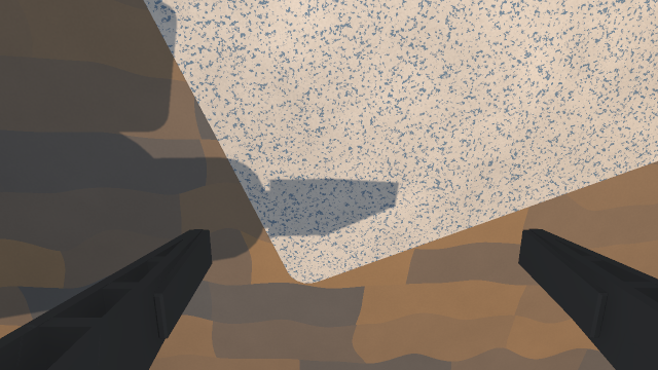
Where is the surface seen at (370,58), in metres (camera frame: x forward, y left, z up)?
(0.147, -0.015, 0.045)

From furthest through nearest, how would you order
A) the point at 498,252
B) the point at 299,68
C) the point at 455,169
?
the point at 498,252 > the point at 455,169 > the point at 299,68

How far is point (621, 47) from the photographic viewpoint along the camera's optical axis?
15.2 centimetres

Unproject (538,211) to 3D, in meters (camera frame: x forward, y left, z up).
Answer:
(0.181, -0.091, -0.011)

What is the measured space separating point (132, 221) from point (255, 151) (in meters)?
0.06

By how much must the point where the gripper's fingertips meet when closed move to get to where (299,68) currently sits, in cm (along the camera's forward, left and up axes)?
(3.3, 2.0, 5.8)

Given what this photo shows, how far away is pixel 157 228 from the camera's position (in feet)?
0.56

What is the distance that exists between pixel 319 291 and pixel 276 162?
0.218 ft

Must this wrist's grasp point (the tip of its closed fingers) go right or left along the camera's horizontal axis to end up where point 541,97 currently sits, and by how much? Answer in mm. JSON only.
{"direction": "right", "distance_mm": 71}

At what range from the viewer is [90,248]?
0.561 ft

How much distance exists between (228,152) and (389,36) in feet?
0.24

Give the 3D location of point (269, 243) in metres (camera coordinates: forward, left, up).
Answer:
(0.177, 0.025, -0.025)

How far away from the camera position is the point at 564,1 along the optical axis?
0.471ft

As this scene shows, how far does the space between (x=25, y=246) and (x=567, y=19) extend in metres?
0.22

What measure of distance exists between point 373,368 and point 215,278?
0.10m

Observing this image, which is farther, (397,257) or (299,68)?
(397,257)

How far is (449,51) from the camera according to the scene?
148 mm

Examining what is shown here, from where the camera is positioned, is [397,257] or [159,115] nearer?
[159,115]

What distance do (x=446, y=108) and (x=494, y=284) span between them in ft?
0.30

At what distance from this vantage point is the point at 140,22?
0.14 metres

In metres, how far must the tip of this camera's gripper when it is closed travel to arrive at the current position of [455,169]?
0.07

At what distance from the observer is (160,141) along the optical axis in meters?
0.15

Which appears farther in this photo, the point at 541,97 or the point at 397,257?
the point at 397,257

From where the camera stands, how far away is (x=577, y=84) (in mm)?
157

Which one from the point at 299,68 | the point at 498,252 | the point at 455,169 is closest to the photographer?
the point at 299,68

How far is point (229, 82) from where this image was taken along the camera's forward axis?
0.15m
